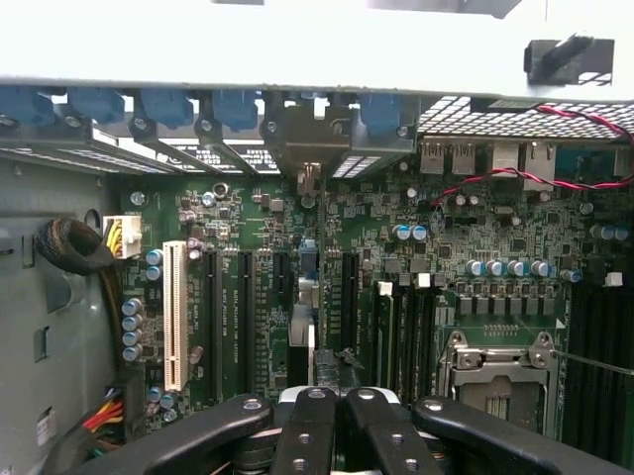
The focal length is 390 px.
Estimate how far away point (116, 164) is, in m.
0.182
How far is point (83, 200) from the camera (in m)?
0.202
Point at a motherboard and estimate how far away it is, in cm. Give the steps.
Pixel: (383, 281)
Opposite edges: (125, 284), (571, 293)
Size in pixels = √((571 - 125)² + (293 - 284)²) = 446 px
Actual size ≈ 27.2 cm
Depth = focal length · actual size / size in pixels = 390 · 27.2 / 446 = 23.8 cm
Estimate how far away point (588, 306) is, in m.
0.240
